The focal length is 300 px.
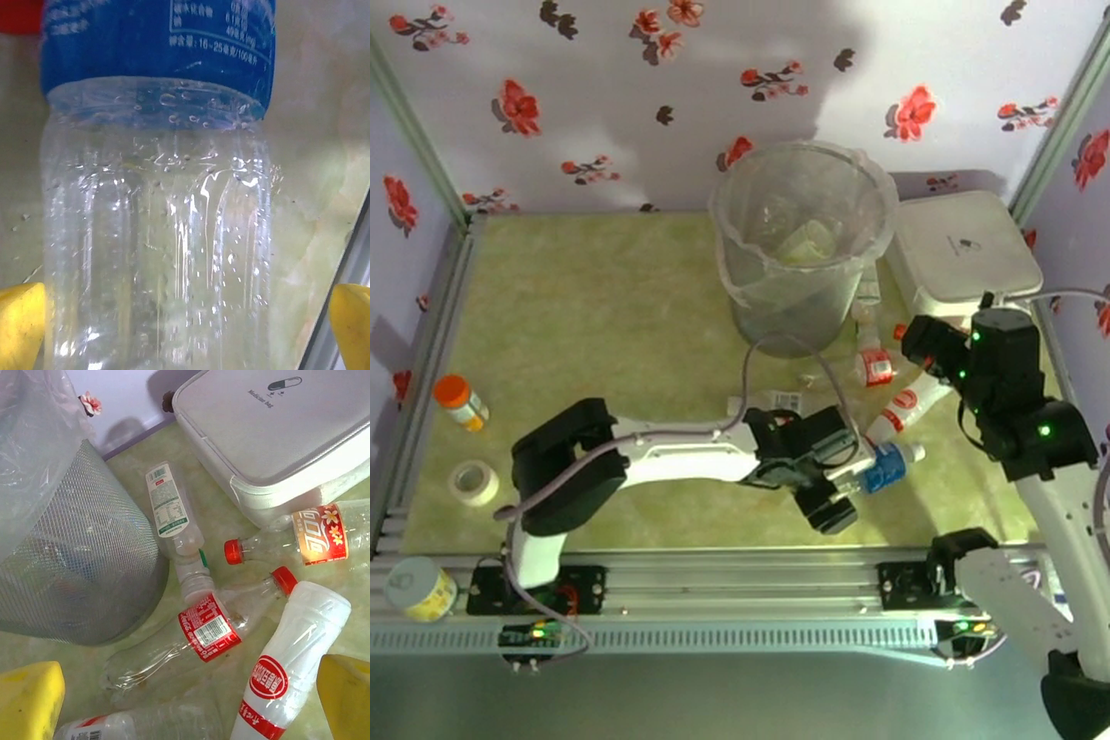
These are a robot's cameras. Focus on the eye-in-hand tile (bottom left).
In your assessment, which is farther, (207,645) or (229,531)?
(229,531)

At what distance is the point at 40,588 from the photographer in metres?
0.255

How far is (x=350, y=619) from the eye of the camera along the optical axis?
1.029 feet

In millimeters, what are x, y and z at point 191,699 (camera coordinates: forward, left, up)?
(340, -7, -164)

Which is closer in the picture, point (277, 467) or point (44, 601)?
point (44, 601)

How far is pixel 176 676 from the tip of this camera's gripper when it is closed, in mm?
276

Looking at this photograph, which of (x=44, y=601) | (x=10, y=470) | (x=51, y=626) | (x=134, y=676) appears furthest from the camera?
(x=134, y=676)

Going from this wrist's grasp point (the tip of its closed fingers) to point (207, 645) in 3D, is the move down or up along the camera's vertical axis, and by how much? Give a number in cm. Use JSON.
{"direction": "down", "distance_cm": 5.6}

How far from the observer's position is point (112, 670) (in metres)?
0.338

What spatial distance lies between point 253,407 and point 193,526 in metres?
0.164

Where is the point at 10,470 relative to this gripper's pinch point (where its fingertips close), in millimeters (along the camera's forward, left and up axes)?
(84, 105, 87)

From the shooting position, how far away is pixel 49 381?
8.34 inches

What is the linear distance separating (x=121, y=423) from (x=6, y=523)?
441 mm

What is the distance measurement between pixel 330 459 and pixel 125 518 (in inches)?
8.92

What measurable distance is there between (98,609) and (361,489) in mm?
344

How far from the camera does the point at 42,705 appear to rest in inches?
3.22

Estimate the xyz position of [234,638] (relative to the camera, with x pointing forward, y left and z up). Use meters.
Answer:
(0.308, -0.051, -0.085)

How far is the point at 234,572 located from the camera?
38.7 cm

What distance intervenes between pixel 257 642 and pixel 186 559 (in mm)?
129

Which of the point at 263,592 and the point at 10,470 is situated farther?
the point at 263,592

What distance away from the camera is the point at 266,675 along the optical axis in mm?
272

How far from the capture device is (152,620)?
404mm

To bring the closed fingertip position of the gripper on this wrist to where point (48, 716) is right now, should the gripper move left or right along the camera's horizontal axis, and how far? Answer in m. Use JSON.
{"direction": "left", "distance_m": 0.040}

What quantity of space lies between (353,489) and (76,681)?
441mm

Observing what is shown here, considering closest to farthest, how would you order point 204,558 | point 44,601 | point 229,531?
point 44,601
point 204,558
point 229,531

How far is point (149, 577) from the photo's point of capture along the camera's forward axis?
14.92 inches

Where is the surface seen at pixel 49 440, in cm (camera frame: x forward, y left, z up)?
(20.2, 9.2, 7.8)
